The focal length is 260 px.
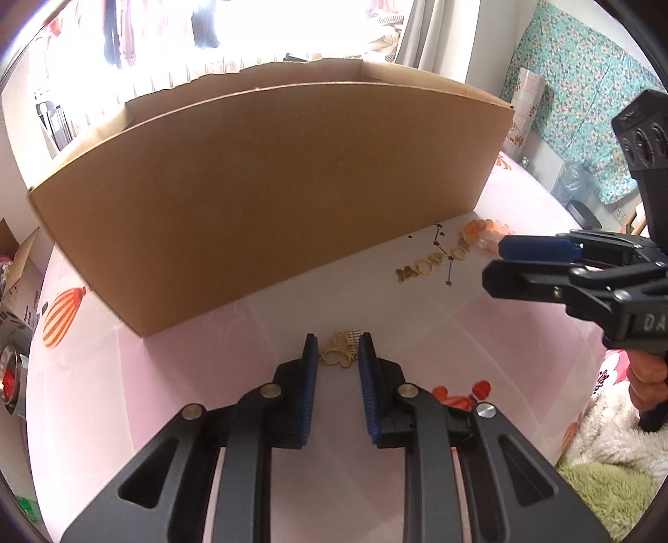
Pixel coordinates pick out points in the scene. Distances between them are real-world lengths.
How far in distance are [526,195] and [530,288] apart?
27.8cm

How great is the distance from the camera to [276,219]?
0.12m

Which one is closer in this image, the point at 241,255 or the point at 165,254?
the point at 165,254

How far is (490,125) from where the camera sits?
132 mm

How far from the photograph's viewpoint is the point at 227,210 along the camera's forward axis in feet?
0.32

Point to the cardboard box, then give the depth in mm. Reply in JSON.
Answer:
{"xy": [267, 196], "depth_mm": 104}

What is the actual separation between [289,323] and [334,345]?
0.091 feet

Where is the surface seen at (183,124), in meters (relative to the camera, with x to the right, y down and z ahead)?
(-0.049, -0.051, 0.062)

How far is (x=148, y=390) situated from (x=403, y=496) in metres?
0.14

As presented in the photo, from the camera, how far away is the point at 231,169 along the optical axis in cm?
8.5

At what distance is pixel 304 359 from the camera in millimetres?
101

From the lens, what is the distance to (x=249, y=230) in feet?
0.37

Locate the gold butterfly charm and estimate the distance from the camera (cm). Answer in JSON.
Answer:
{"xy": [340, 355], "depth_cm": 13.1}

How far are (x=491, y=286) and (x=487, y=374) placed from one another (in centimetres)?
5.6

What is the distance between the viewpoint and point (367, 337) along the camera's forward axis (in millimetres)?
118

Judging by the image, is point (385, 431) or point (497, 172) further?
point (497, 172)

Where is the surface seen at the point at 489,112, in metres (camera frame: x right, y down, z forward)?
(0.103, -0.113, 0.120)

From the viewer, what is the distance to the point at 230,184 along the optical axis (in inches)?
3.55

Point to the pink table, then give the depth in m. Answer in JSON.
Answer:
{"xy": [175, 397], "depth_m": 0.109}

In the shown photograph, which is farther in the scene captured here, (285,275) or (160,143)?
(285,275)
